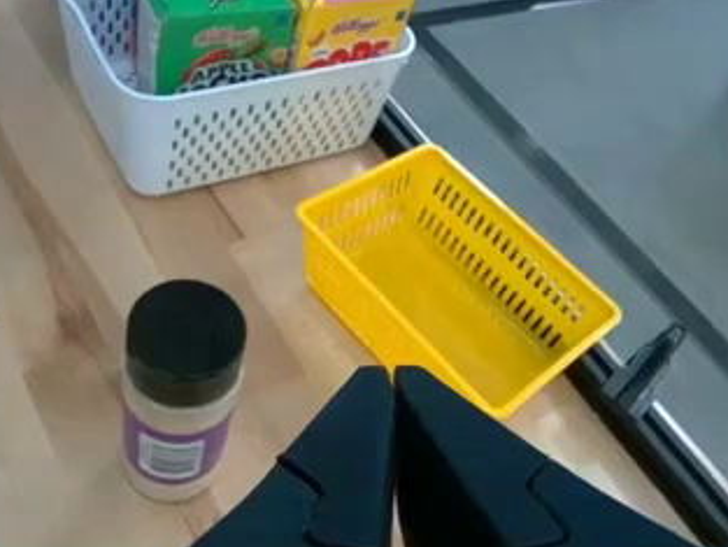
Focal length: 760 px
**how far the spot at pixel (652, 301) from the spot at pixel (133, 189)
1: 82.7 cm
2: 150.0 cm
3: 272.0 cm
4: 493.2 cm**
2: 150.0 cm

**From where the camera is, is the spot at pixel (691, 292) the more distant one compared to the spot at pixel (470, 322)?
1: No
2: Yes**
2: Yes

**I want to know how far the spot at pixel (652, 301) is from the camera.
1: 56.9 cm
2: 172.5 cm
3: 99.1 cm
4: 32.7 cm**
2: 172.5 cm

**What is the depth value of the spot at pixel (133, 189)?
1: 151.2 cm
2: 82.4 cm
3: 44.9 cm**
3: 44.9 cm

